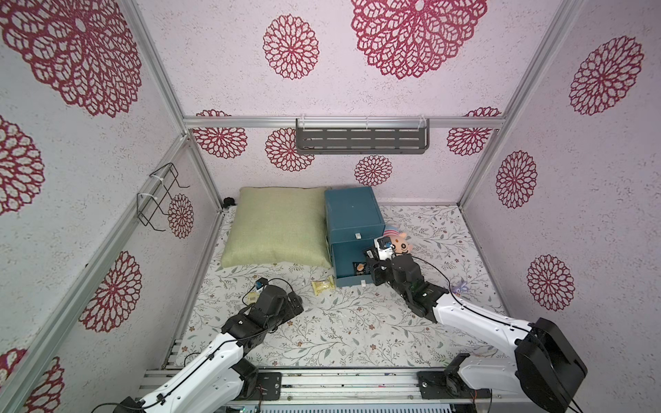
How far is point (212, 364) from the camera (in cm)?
50.2
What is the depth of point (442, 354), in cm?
81.6
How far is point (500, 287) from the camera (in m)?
1.018
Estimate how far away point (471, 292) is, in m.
0.955
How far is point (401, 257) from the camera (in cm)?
65.6
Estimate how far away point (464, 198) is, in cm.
124.3
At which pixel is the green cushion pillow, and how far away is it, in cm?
(296, 233), 97.6 cm
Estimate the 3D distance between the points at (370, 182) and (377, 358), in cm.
74.5
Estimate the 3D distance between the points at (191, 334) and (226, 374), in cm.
30.9
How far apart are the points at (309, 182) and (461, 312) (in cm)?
84.4
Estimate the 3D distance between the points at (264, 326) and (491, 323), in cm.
48.8
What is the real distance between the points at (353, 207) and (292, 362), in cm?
55.1
